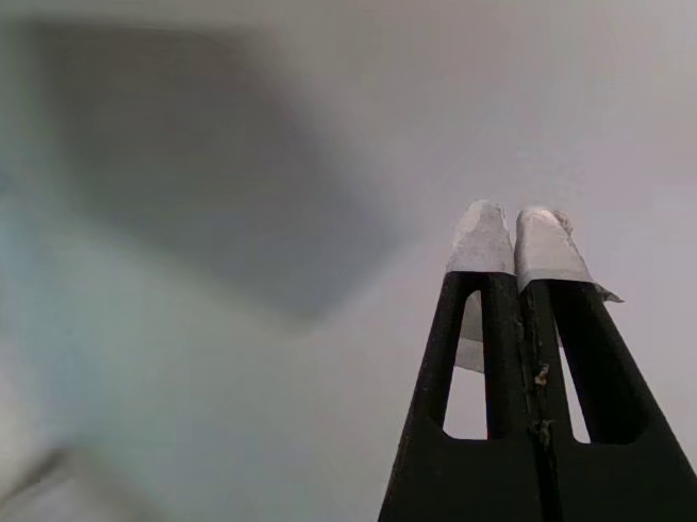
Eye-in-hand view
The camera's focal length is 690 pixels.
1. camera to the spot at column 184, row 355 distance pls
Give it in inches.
17.7 inches.
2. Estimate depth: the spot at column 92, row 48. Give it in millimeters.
379 millimeters.
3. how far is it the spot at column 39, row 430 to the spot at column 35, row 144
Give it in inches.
10.4 inches.
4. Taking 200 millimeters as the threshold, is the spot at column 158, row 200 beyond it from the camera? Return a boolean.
True
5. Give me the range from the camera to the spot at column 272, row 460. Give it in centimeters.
43.8 centimeters.
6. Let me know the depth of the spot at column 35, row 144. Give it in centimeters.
45.6 centimeters.
